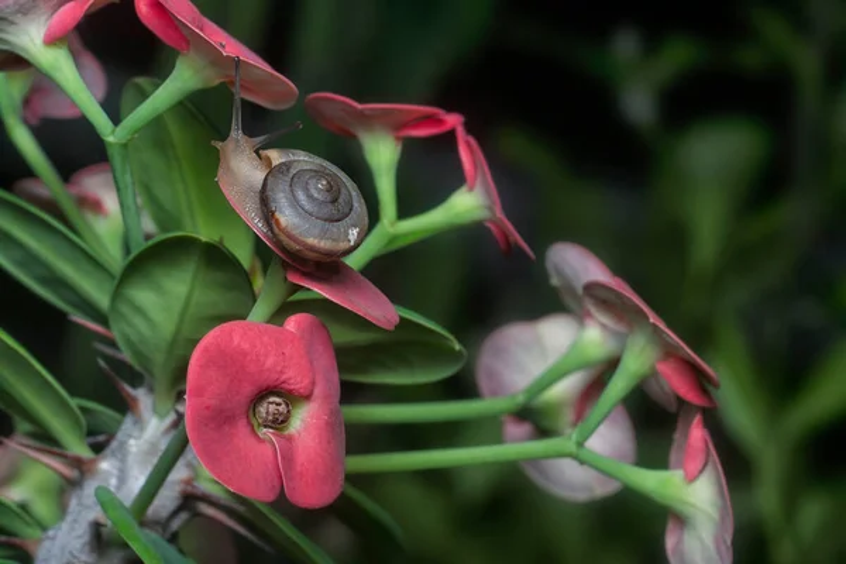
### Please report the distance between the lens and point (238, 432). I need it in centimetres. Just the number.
18.2

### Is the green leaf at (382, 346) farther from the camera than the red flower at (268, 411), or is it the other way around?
green leaf

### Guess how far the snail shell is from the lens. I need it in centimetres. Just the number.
18.1

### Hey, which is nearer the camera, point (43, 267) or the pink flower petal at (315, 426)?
pink flower petal at (315, 426)

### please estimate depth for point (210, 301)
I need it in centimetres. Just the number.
20.1

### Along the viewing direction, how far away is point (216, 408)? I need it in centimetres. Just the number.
18.0

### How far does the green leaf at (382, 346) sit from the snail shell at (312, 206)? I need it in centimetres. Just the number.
4.1

